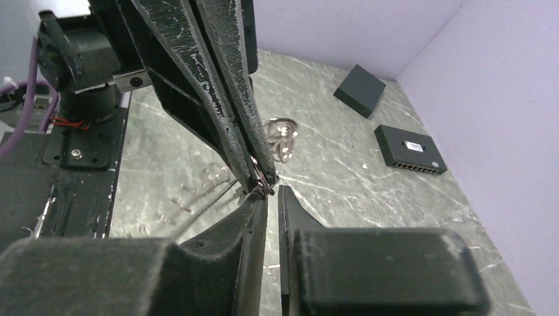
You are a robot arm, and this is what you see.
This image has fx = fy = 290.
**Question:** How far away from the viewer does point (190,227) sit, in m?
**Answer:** 0.376 m

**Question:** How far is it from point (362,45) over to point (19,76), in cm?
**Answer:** 71.5 cm

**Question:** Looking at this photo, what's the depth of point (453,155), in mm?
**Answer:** 701 mm

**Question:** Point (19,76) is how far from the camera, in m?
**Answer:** 0.403 m

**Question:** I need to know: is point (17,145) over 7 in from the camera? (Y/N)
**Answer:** Y

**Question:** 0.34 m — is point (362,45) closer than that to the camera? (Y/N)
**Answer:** N

